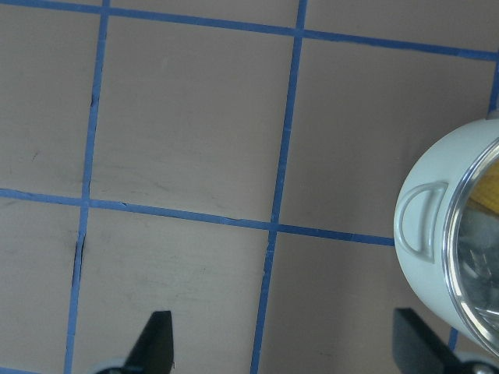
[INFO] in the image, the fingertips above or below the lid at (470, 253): below
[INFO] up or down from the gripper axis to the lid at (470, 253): down
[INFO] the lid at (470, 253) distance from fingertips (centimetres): 33.9
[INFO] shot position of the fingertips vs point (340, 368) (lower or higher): higher
